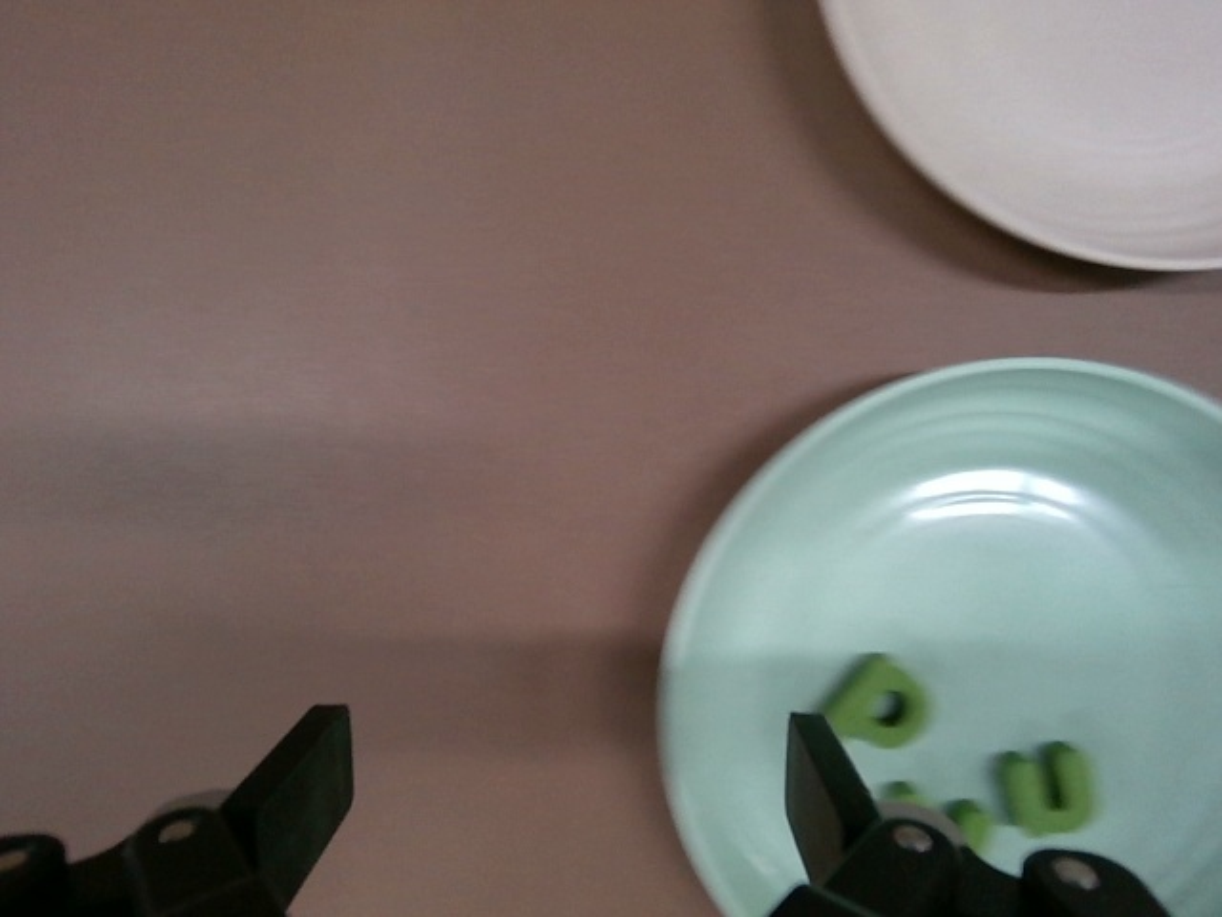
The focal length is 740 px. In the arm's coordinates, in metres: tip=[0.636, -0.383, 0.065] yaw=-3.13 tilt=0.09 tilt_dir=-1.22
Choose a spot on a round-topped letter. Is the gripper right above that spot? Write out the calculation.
Round-topped letter: pixel (877, 703)
Going straight down, the gripper lands at: (591, 664)
Gap right in the picture ≈ 0.086 m
Gap up in the picture ≈ -0.011 m
Picture right, in the arm's axes = (cos(yaw), sin(yaw)) = (cos(-3.13), sin(-3.13)) = (-1.000, -0.012)
Picture up, in the arm's axes = (-sin(yaw), cos(yaw)) = (0.012, -1.000)
Move = gap right * picture right + gap up * picture up = 0.086 * (-1.000, -0.012) + (-0.011) * (0.012, -1.000) = (-0.086, 0.010) m
Target = tip + move = (0.636, -0.383) + (-0.086, 0.010) = (0.550, -0.373) m
Length of the move = sqrt((-0.086)^2 + 0.010^2) = 0.087 m
Lined up (within 0.02 m)? 0.087 >= 0.02, so no
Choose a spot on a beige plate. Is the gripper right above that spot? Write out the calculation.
Beige plate: pixel (1070, 115)
Going straight down, the gripper lands at: (591, 664)
Gap right in the picture ≈ 0.145 m
Gap up in the picture ≈ 0.162 m
Picture right, in the arm's axes = (cos(yaw), sin(yaw)) = (cos(-3.13), sin(-3.13)) = (-1.000, -0.012)
Picture up, in the arm's axes = (-sin(yaw), cos(yaw)) = (0.012, -1.000)
Move = gap right * picture right + gap up * picture up = 0.145 * (-1.000, -0.012) + 0.162 * (0.012, -1.000) = (-0.143, -0.164) m
Target = tip + move = (0.636, -0.383) + (-0.143, -0.164) = (0.493, -0.547) m
Length of the move = sqrt((-0.143)^2 + (-0.164)^2) = 0.218 m
Lined up (within 0.02 m)? 0.218 >= 0.02, so no
